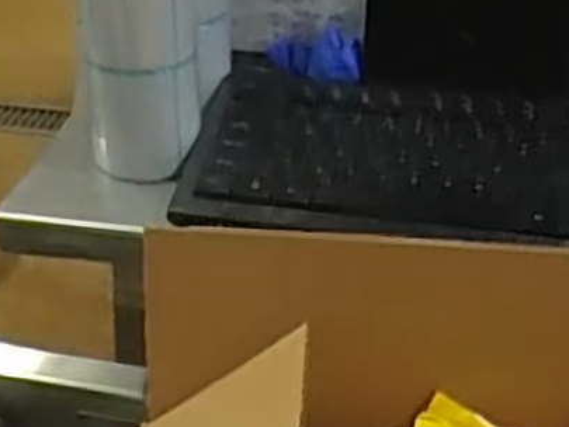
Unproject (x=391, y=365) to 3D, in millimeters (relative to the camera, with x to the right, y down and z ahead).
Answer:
(62, 89, 607)

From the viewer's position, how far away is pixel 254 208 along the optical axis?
2.006ft

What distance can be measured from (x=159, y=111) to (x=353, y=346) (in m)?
0.185

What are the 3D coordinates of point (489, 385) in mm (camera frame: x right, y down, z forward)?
(118, 99, 605)

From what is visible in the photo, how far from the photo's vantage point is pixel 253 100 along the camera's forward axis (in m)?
0.693

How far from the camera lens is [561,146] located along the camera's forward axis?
64.1 cm

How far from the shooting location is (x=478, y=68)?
701mm

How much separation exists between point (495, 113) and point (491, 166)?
0.059 m

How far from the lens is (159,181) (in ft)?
2.178

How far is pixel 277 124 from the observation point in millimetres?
666

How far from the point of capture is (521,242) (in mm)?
587

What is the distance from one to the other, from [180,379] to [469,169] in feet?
0.688

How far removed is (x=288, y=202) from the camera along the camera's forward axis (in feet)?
2.006

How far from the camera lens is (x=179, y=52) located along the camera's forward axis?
63.8 centimetres

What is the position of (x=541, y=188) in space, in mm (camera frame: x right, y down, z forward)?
(146, -13, 609)
